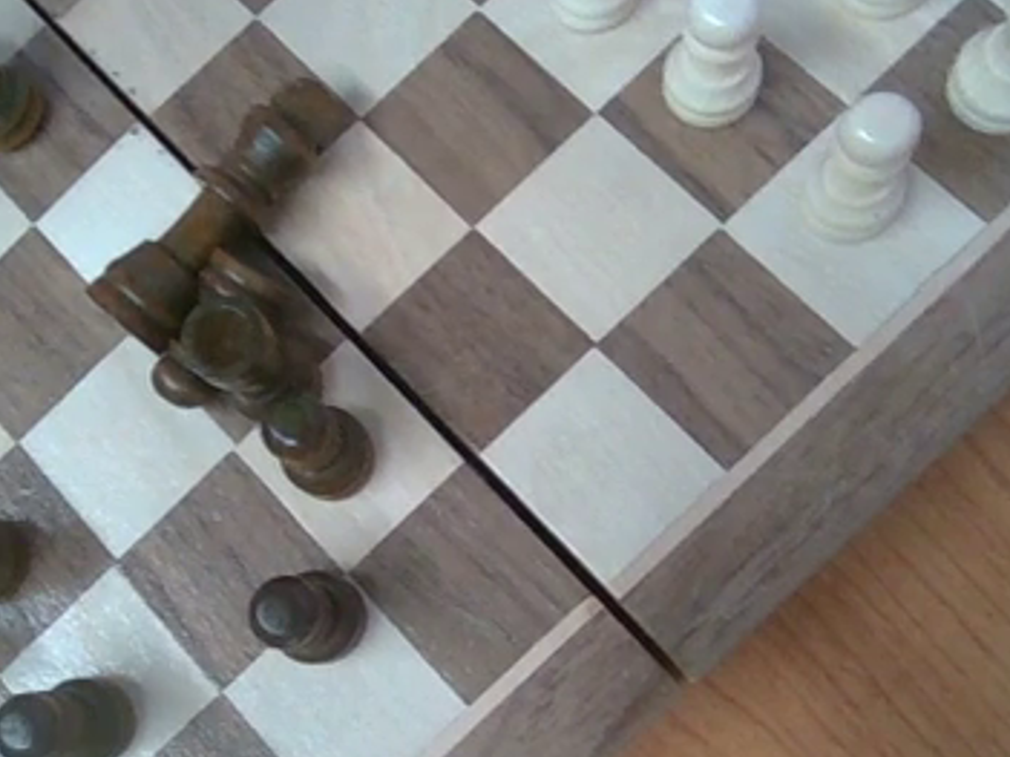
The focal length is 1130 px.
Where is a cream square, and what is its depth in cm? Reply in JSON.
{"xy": [597, 225], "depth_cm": 19.7}
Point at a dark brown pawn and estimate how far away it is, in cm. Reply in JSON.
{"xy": [79, 726], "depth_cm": 18.2}
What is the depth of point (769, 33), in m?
0.197
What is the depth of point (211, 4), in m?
0.217
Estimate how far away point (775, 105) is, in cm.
19.5
